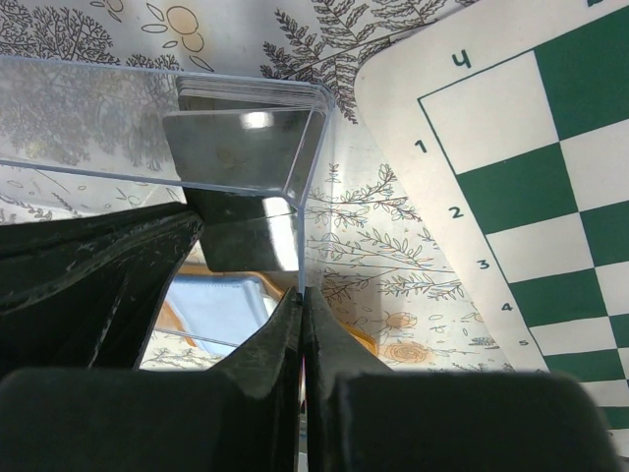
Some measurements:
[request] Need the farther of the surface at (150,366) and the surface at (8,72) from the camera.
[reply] surface at (150,366)
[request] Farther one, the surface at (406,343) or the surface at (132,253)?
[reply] surface at (406,343)
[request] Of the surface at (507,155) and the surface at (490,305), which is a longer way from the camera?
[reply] surface at (490,305)
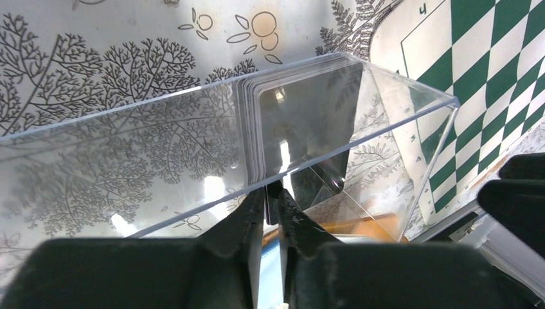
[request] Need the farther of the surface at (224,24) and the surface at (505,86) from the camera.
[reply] surface at (505,86)
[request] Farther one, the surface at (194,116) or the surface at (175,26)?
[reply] surface at (194,116)
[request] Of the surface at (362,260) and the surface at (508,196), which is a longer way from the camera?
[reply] surface at (508,196)
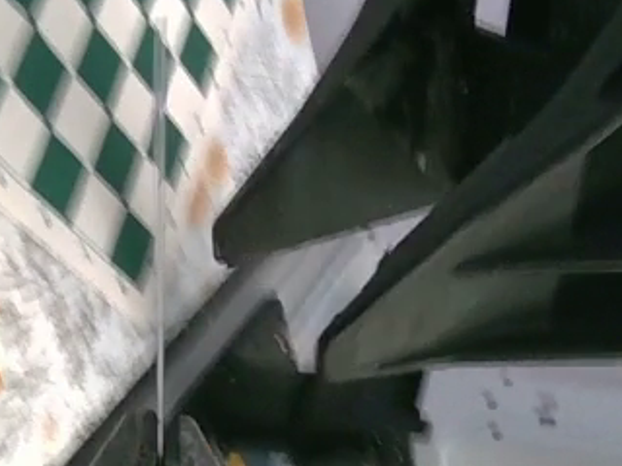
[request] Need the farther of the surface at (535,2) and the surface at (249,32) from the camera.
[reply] surface at (249,32)
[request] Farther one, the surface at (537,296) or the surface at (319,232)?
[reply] surface at (319,232)
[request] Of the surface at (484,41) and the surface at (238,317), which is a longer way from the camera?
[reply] surface at (238,317)
